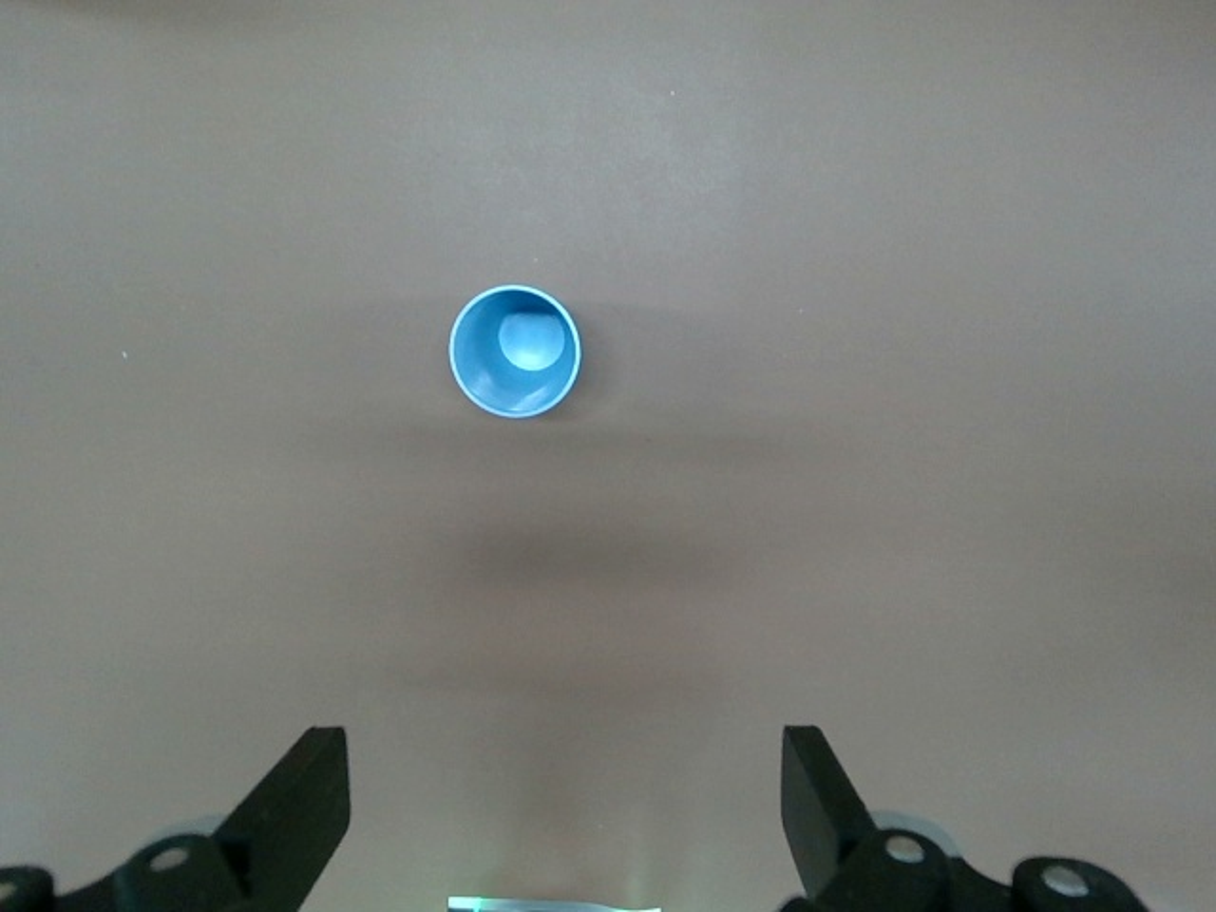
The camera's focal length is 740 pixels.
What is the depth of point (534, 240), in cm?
53.3
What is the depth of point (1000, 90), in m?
0.506
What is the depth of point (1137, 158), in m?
0.519
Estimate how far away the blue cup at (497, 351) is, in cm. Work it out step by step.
True span ≈ 9.5 cm
Opposite edges: (449, 351), (580, 351)
Apparent span = 580 − 449 = 131 px
Depth = focal length × true span / apparent span = 740 × 9.5 / 131 = 53.7 cm
